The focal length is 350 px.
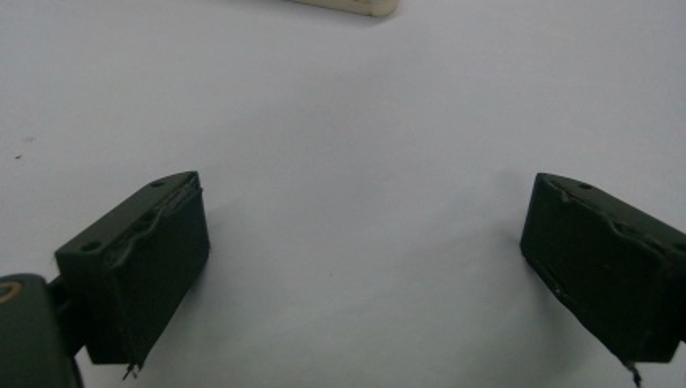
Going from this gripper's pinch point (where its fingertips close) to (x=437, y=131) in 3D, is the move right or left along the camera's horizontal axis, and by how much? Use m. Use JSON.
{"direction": "right", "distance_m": 0.021}

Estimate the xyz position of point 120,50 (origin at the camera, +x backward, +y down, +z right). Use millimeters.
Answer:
(-125, -52, -80)

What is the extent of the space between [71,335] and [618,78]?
0.555ft

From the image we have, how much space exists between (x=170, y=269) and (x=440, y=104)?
0.09 metres

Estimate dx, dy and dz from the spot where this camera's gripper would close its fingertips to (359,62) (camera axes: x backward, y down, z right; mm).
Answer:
(-12, -49, -4)

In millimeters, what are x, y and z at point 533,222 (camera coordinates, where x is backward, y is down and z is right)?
(-85, 7, 46)

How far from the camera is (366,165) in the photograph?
0.354 feet

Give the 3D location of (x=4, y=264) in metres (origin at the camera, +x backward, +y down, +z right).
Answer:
(-0.095, 0.019, -0.092)

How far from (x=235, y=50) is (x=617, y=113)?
13.3cm

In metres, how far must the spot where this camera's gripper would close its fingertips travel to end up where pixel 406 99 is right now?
0.04

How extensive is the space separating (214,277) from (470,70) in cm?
10.7

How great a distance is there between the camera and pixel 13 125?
0.11m

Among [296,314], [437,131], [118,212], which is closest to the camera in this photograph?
[118,212]

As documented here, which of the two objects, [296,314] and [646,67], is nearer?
[296,314]

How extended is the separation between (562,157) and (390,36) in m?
0.07

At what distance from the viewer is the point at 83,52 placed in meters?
0.12

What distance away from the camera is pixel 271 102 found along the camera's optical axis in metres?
0.12

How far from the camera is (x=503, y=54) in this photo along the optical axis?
0.13 meters

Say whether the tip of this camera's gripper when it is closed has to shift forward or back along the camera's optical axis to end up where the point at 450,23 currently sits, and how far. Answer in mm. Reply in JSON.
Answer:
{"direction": "forward", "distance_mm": 21}

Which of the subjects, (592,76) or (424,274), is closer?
(424,274)

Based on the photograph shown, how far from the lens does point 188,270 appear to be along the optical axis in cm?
7.9

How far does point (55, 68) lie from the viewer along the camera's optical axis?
0.399ft

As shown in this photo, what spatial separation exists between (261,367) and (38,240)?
7.3 centimetres

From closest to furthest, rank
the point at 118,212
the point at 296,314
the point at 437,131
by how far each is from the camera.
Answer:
the point at 118,212, the point at 296,314, the point at 437,131

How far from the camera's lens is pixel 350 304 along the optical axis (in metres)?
0.09

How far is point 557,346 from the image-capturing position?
88 millimetres

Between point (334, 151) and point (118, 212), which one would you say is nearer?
point (118, 212)
